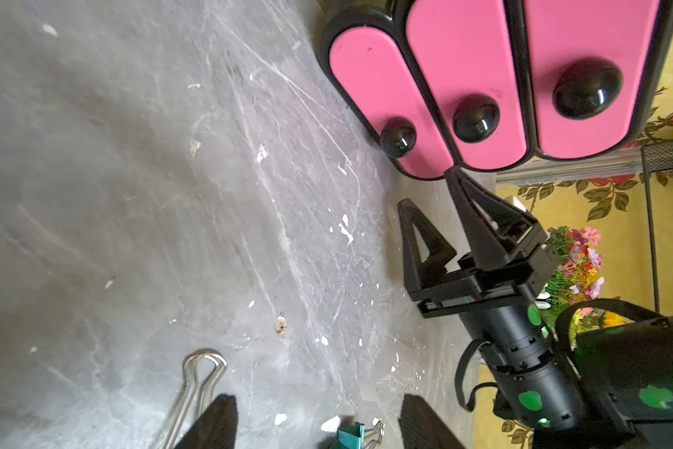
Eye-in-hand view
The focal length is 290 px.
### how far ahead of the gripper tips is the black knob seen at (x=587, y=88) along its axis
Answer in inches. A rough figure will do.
5

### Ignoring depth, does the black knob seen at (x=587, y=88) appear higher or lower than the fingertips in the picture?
higher

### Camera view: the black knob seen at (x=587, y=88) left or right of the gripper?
right

